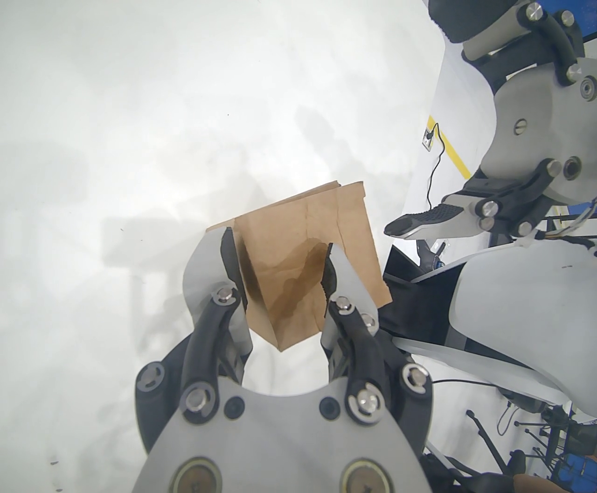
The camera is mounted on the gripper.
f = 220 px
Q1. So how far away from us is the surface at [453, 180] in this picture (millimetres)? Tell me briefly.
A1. Relative to the camera, the surface at [453, 180] sits at a depth of 1501 mm.

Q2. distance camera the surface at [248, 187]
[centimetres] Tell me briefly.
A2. Relative to the camera, the surface at [248, 187] sits at a depth of 20.1 cm.

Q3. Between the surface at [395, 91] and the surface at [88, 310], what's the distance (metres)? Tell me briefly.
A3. The real-world distance between the surface at [395, 91] and the surface at [88, 310] is approximately 0.438 m.

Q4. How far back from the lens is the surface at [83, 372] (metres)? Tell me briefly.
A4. Relative to the camera, the surface at [83, 372] sits at a depth of 0.141 m.

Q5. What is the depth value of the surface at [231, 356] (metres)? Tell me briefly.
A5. From the viewpoint of this photo, the surface at [231, 356] is 0.079 m away.

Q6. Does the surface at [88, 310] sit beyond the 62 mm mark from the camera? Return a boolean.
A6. True

